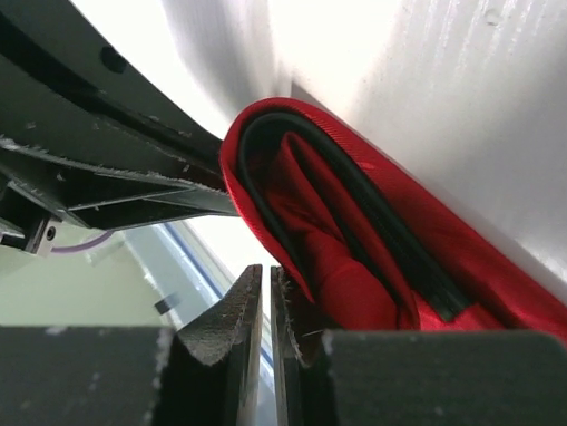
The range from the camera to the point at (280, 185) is 0.16 m.
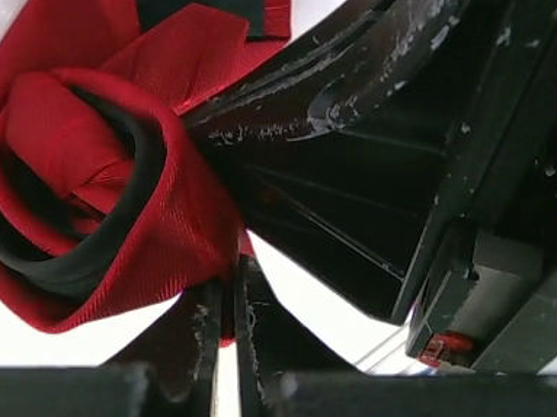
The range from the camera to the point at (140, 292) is 0.11 m.
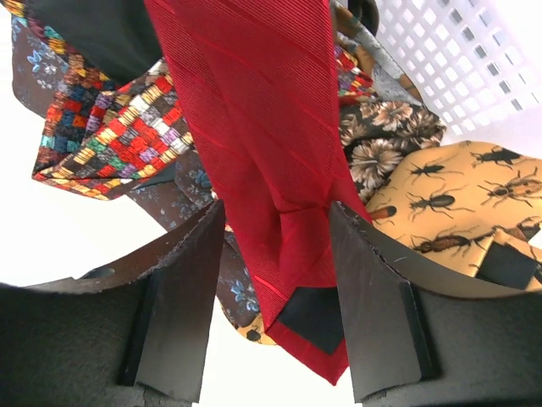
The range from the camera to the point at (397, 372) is 0.07 m.
